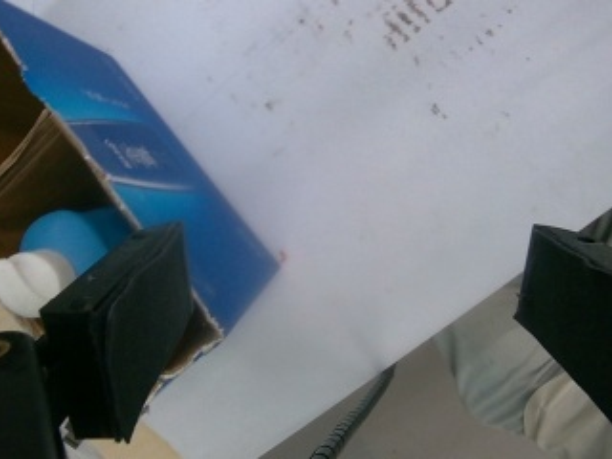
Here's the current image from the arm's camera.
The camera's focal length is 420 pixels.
Prompt: Is the point at x=400, y=222 more in the foreground than the point at x=129, y=140? Yes or no?
Response: no

Prompt: Compute the depth of the point at x=232, y=165 in camera coordinates. (in inches)
Response: 14.8 inches

Prompt: Quick one: the point at x=50, y=142 nearer the lens than the point at x=333, y=136? Yes or no?
Response: yes

Prompt: Depth reading at the point at x=255, y=64? (in inches)
Response: 14.2 inches

